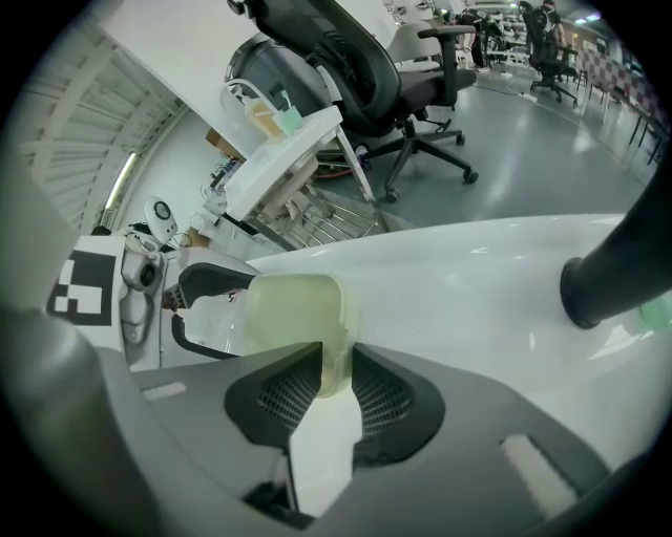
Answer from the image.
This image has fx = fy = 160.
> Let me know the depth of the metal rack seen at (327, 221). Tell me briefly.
About 100.1 centimetres.
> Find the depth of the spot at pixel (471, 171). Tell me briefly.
52.2 centimetres from the camera.
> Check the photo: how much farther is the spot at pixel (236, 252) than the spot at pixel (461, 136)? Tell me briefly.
By about 143.1 centimetres.
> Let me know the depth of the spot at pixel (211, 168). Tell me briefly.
About 280.3 centimetres.
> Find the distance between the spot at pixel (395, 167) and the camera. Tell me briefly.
Roughly 66.2 centimetres.
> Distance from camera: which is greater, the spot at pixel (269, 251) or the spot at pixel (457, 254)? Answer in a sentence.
I think the spot at pixel (269, 251).
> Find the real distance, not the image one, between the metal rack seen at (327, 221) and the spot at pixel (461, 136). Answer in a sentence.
I get 101.0 centimetres.
